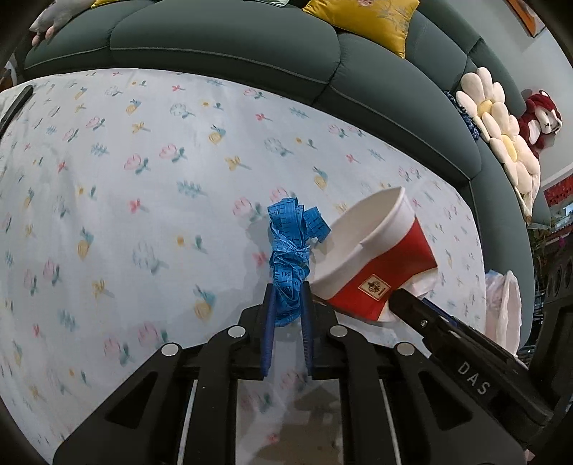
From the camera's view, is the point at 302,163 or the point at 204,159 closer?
the point at 204,159

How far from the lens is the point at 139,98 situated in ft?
0.501

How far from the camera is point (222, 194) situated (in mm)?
155

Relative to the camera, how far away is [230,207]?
15.4 centimetres

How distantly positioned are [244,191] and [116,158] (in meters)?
0.114

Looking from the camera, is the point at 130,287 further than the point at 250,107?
No

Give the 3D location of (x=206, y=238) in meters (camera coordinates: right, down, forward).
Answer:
(-0.054, 0.004, 0.141)

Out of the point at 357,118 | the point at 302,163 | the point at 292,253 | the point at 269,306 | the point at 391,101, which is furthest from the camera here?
the point at 357,118

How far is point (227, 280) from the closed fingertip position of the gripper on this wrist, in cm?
3.9

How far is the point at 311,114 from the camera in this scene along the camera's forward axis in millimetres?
215

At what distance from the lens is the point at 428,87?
22.51 inches

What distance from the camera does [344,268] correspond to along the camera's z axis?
12.4 centimetres

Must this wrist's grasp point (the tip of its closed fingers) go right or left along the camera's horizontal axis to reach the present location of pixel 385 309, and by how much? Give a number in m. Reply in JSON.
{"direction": "right", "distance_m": 0.072}

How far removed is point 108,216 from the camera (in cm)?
11.8

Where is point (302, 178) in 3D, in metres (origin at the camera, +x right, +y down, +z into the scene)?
(0.012, -0.045, 0.183)

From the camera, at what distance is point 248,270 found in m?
0.144

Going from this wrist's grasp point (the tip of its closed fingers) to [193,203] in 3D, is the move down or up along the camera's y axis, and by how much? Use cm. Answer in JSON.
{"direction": "up", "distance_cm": 5.5}

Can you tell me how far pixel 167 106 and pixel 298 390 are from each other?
264mm

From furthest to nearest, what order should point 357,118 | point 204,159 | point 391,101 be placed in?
point 357,118 → point 391,101 → point 204,159

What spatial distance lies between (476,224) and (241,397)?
2.906 ft

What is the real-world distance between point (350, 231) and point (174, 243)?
11.6 centimetres

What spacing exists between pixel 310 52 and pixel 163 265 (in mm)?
589

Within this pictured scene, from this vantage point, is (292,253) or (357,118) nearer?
(292,253)

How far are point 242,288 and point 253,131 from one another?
0.442ft

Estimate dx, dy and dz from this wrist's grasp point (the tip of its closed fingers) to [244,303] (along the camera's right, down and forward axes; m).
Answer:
(-0.028, 0.012, 0.006)

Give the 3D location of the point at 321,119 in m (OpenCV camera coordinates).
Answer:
(0.037, -0.123, 0.218)

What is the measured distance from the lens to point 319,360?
6.3 cm
